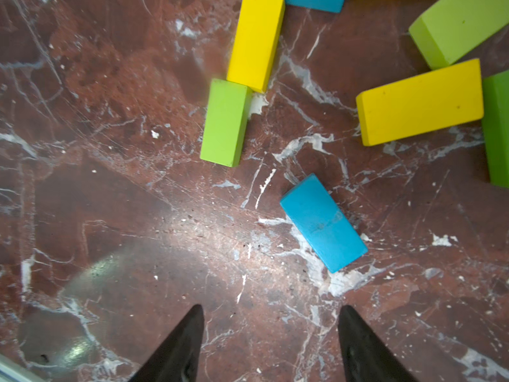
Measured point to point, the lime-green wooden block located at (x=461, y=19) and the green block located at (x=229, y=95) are 5 inches apart.
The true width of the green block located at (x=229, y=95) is 1 inch.
